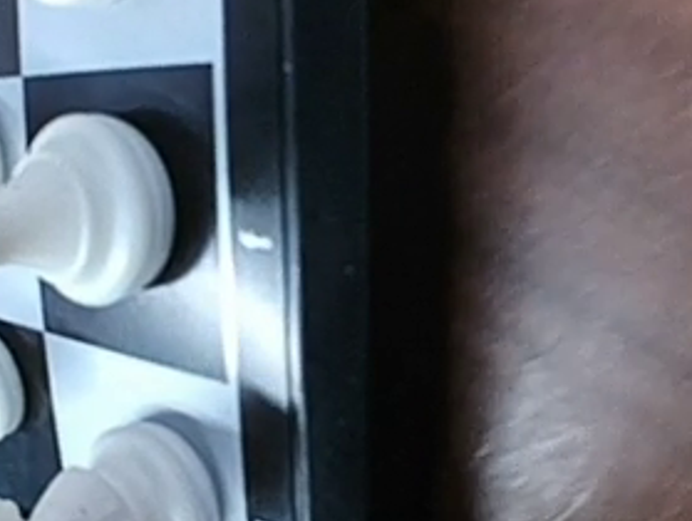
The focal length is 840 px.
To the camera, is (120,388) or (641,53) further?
(120,388)

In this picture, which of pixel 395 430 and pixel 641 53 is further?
pixel 395 430

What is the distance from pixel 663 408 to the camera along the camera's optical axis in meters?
0.074

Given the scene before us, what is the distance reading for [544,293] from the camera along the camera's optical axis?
0.258 feet

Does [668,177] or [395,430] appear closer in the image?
[668,177]

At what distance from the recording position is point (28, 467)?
12.3cm

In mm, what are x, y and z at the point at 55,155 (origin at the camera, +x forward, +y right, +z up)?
(89, -32, 12)

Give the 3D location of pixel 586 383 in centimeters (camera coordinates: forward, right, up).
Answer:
(7.8, 2.3, -1.2)

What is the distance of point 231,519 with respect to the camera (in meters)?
0.095

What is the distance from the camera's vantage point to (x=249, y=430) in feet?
0.294

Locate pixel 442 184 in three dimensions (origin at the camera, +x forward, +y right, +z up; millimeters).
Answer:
(83, 10, 7)

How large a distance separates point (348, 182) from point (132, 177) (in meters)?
0.024

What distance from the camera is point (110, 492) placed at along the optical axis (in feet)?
0.305

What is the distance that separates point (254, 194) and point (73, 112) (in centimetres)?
3.1

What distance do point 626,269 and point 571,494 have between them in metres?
0.024

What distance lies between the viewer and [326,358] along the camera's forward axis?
0.082 meters

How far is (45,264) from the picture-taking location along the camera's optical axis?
0.088 metres

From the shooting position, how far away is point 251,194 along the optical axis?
0.083m

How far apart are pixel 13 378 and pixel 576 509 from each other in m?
0.082
